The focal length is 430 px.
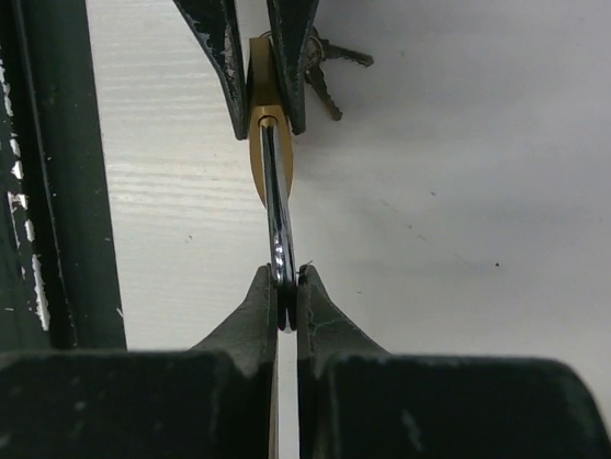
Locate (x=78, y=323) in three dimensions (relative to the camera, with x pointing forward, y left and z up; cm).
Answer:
(26.9, 14.5, -6.0)

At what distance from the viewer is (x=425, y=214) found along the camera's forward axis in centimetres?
21.7

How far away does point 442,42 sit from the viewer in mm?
194

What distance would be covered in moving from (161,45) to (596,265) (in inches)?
9.53

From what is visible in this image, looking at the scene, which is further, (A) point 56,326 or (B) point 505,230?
(A) point 56,326

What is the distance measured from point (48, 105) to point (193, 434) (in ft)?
0.811

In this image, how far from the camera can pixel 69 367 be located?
0.034 metres

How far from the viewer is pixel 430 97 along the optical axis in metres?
0.201

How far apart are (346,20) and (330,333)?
158 millimetres

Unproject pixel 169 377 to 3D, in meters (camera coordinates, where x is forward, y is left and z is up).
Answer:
(0.034, 0.011, -0.012)

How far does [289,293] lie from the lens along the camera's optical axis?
0.381 feet

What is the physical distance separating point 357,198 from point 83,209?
0.157 m

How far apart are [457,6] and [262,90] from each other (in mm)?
106

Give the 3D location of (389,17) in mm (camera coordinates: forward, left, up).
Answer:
(192, -38, 96)

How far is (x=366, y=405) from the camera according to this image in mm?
33

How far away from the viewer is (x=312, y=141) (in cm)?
21.0

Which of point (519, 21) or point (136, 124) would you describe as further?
point (136, 124)

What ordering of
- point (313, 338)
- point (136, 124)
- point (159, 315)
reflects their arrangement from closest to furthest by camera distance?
point (313, 338) < point (136, 124) < point (159, 315)

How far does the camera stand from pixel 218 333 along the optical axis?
87mm

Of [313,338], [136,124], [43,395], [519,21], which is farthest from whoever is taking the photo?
[136,124]

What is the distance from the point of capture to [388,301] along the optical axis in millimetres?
232

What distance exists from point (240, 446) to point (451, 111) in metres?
0.192

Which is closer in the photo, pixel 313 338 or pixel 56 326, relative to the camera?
pixel 313 338
